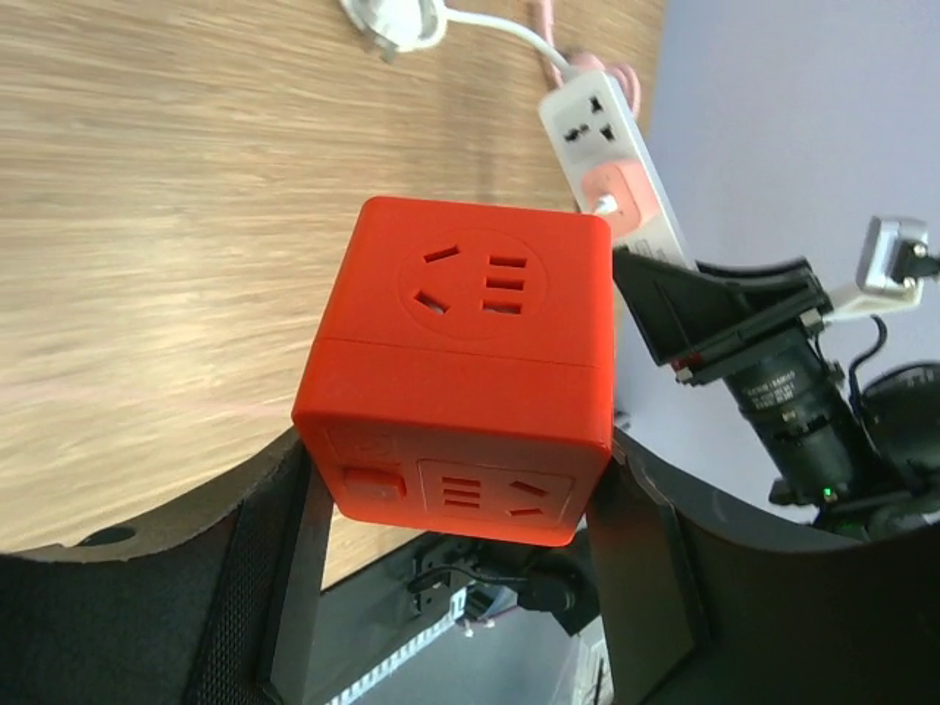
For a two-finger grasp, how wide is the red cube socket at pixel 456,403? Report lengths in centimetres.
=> around 5.5 centimetres
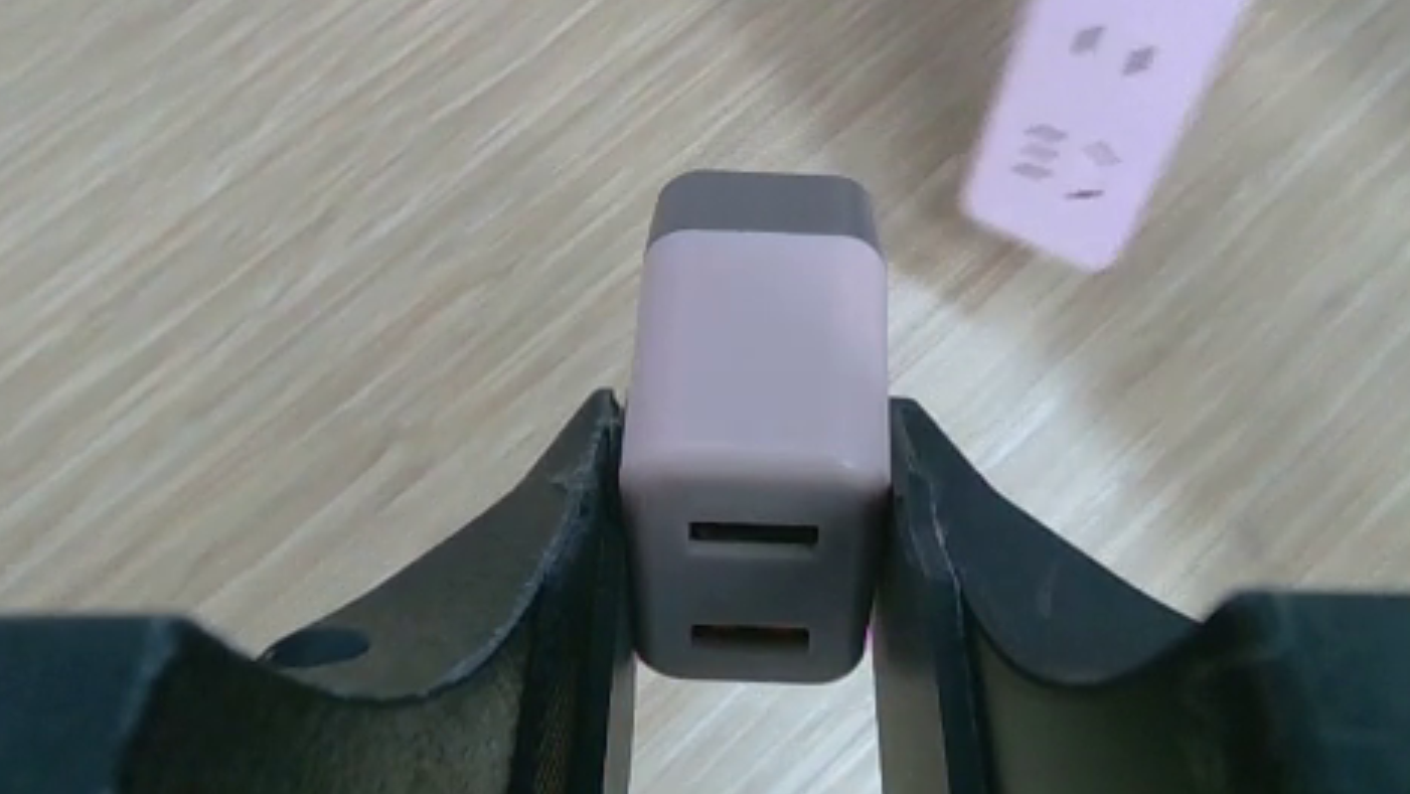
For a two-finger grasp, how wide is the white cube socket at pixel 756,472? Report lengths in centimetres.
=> around 2.5 centimetres
